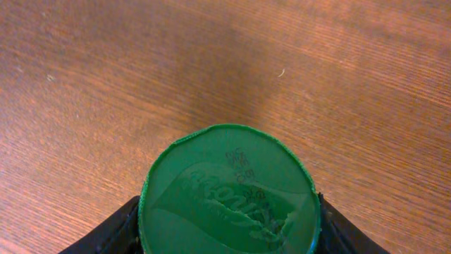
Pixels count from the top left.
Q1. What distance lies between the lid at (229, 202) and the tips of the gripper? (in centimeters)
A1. Approximately 2.4 cm

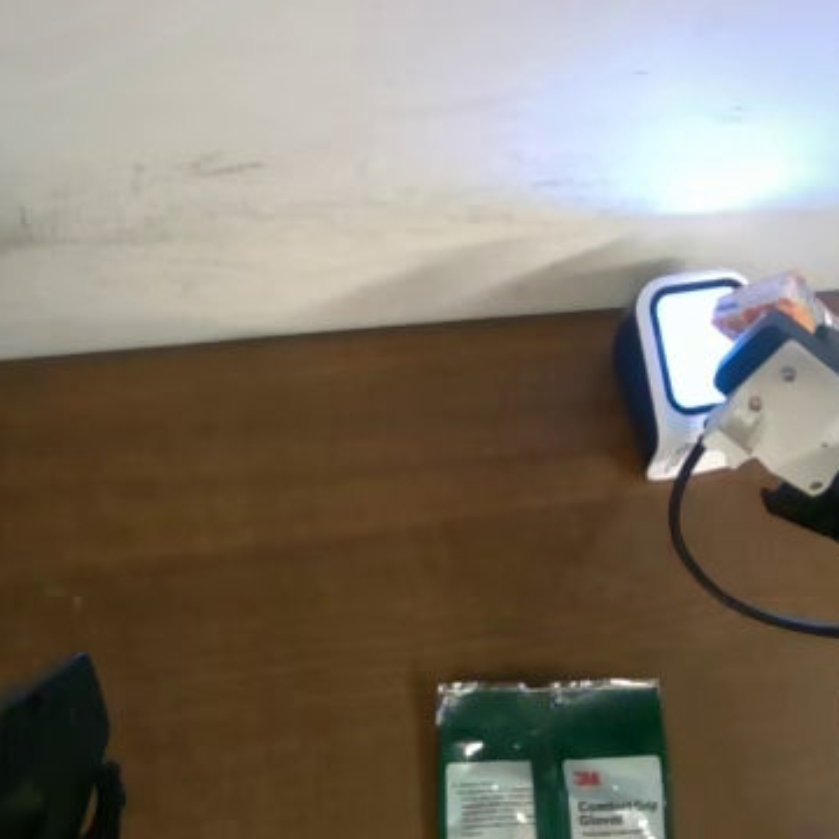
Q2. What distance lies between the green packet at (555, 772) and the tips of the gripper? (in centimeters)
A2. Approximately 39.7 cm

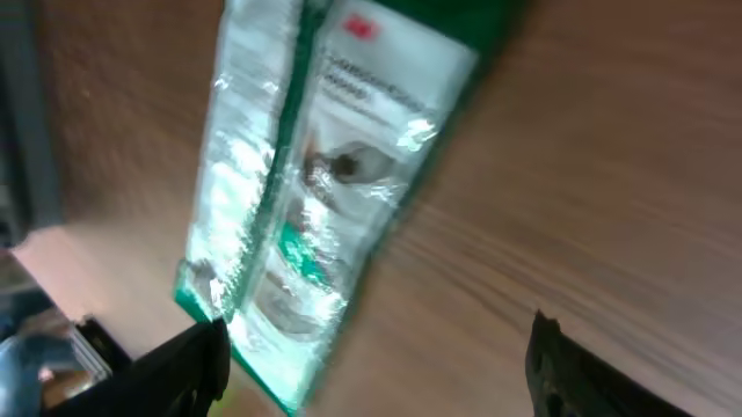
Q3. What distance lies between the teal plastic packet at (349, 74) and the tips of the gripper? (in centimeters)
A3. Approximately 12.7 cm

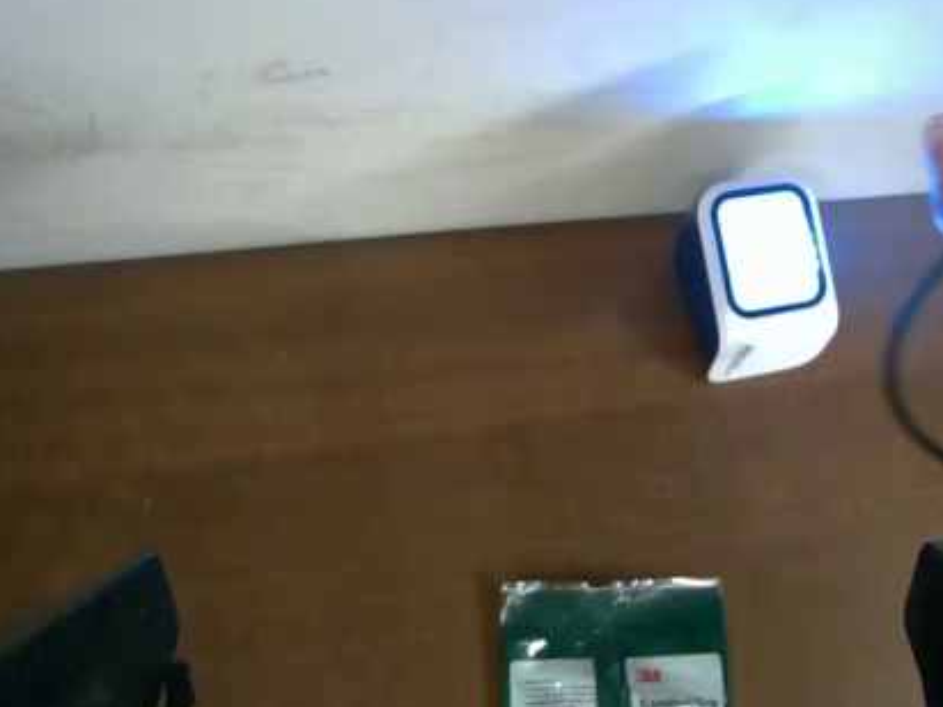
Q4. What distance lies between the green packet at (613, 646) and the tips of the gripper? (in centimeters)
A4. Approximately 39.6 cm

